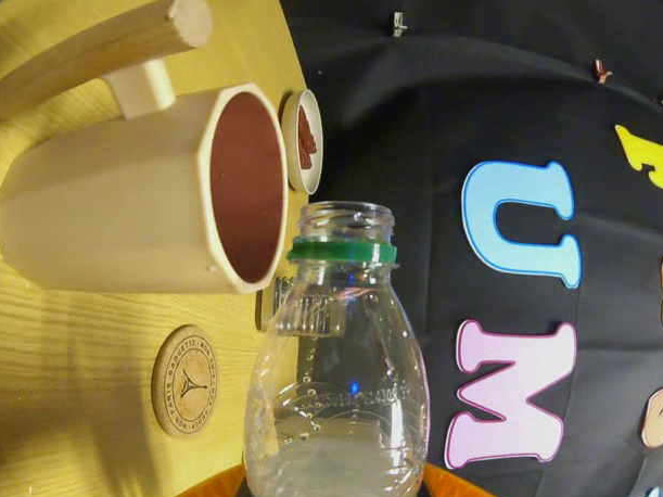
Is the bottle at [335, 412] located more distant from the camera compared to point [559, 258]? Yes or no?
no
For this image, is point [415, 489] less than 20 centimeters away from the camera? Yes or no?
yes
Find the depth of point [383, 424]. Answer in cm.
8.4 centimeters
Figure out whether point [213, 228] or point [582, 212] is nearer the camera.
point [213, 228]
